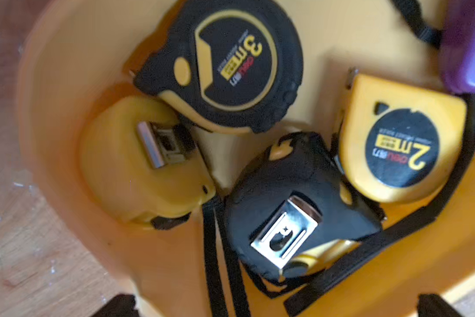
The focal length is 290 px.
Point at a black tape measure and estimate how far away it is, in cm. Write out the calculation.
Location: (226, 68)
Endpoints: (192, 122), (272, 0)
Span in pixels = √((272 - 192)² + (122 - 0)²) = 146 px
Actual span ≈ 5.8 cm
Depth = focal length × actual span / span in pixels = 290 × 5.8 / 146 = 11.5 cm
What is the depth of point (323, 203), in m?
0.13
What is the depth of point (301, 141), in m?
0.14
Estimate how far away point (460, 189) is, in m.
0.13
